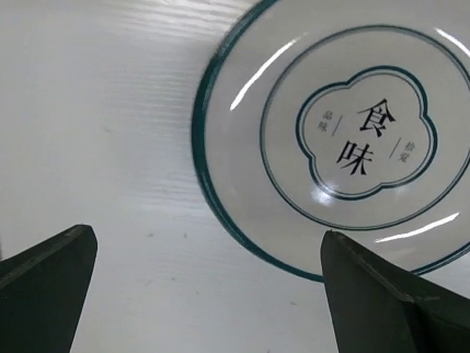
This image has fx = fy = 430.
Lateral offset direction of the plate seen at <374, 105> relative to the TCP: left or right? right
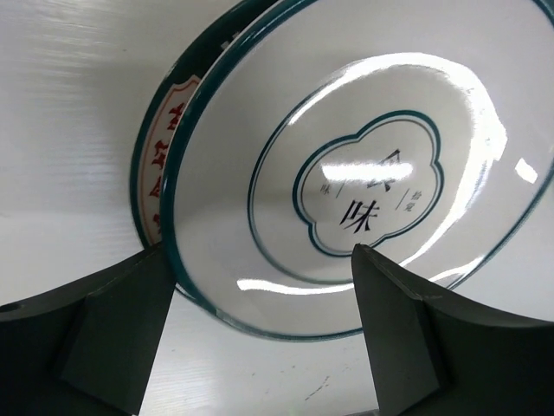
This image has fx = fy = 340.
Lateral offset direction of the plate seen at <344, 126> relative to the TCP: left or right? right
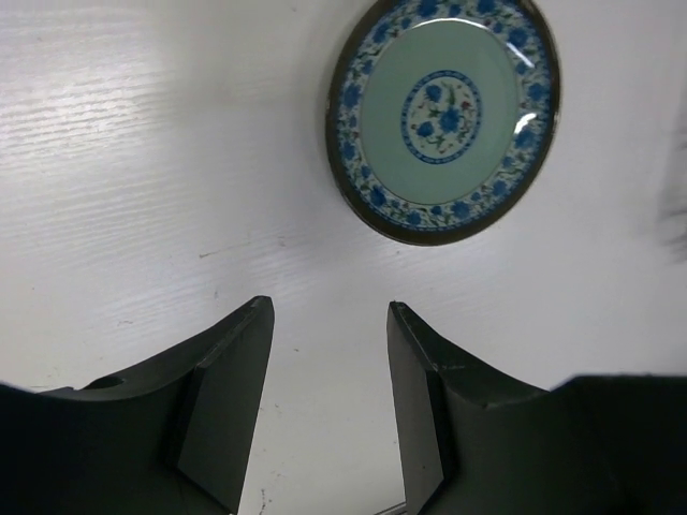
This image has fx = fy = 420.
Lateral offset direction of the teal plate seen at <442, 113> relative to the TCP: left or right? right
